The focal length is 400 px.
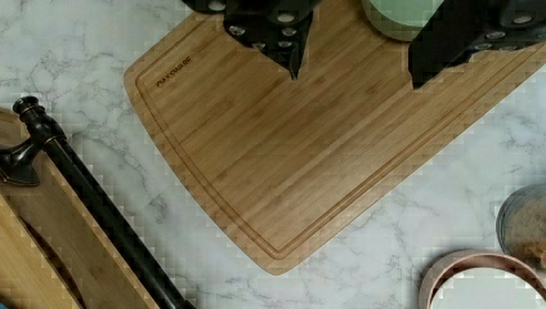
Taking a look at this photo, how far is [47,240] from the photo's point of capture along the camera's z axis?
354 millimetres

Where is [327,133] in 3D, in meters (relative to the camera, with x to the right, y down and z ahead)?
(0.053, -0.019, 0.432)

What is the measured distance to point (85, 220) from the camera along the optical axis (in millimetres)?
426

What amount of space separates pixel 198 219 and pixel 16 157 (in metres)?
0.188

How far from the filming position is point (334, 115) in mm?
433

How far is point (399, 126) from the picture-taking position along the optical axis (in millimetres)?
426

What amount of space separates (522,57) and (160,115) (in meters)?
0.399

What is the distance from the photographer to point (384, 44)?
437mm

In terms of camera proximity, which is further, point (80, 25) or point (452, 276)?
point (80, 25)

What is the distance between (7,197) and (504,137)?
491 millimetres

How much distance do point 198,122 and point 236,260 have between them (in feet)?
0.523

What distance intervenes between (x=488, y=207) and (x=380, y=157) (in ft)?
0.420

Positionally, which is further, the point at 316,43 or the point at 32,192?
the point at 316,43

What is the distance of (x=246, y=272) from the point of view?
44.1cm

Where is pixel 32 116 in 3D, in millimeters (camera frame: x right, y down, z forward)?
(-230, -32, 372)

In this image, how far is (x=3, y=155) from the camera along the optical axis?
0.370 metres

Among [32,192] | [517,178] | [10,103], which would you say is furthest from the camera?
[10,103]

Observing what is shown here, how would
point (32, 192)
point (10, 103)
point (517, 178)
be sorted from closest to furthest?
point (32, 192) < point (517, 178) < point (10, 103)

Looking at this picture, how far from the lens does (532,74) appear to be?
0.425 metres

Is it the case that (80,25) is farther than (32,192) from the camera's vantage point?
Yes

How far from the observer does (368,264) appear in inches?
16.91

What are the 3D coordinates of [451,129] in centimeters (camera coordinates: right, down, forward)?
(18.3, -2.2, 42.3)

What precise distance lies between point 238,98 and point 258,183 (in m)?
0.098
